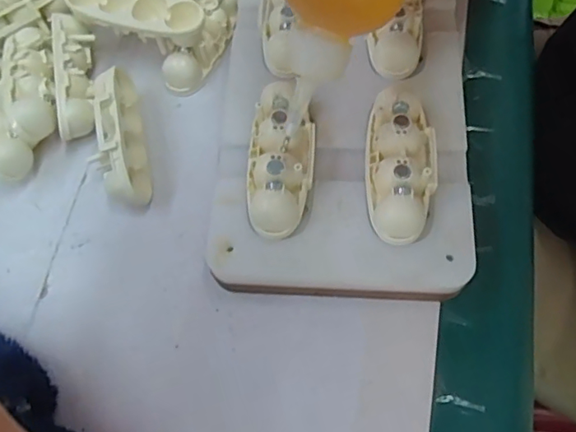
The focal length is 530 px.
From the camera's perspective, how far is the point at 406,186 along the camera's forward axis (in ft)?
0.619

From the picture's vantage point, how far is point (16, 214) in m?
0.232

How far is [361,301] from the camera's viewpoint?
0.680ft

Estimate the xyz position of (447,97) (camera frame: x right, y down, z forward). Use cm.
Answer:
(6.4, -4.8, 21.3)

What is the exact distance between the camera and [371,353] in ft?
0.654

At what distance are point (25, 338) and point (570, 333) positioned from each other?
12.84 inches

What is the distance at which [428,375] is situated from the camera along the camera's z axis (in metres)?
0.195

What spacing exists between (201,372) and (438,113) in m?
0.137

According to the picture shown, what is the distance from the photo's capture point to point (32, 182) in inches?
9.36

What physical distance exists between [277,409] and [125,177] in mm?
109

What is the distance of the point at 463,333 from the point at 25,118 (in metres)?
0.195

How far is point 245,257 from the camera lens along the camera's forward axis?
19.9 centimetres

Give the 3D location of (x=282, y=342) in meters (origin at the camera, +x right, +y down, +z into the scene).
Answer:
(-0.002, 0.049, 0.205)

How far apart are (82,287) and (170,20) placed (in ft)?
0.395

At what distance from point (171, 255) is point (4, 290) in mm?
69

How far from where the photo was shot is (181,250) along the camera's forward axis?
21.8cm

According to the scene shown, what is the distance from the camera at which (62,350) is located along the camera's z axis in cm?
20.7

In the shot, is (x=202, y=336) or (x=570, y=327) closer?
(x=202, y=336)

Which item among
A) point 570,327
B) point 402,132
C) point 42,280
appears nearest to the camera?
point 402,132

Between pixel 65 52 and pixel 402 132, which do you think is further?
pixel 65 52

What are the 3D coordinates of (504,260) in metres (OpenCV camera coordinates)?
(0.088, 0.018, 0.216)

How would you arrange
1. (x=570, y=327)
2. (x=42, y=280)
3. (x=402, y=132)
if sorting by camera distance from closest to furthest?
(x=402, y=132)
(x=42, y=280)
(x=570, y=327)
